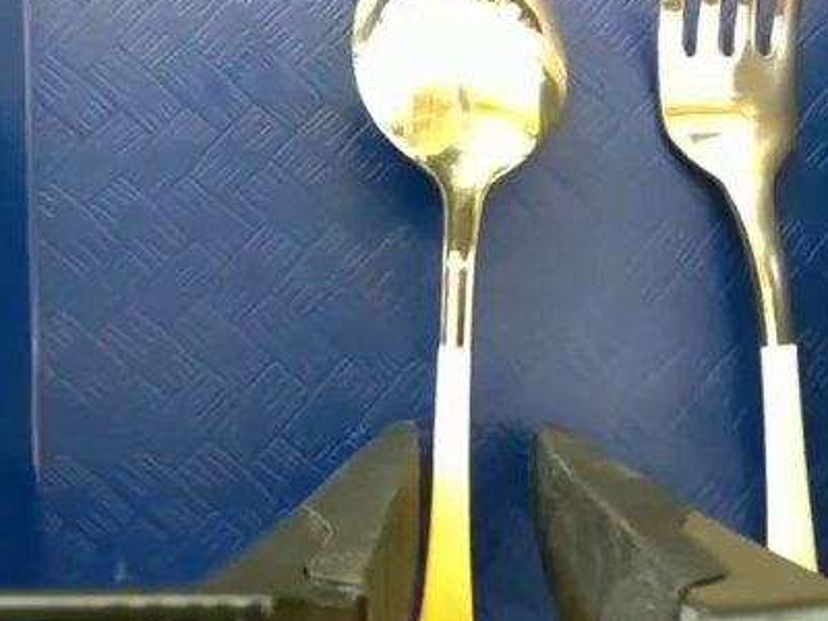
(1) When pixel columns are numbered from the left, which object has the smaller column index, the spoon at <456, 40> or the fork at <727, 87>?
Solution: the spoon
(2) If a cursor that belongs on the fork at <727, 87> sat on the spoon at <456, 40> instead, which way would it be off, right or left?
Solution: left
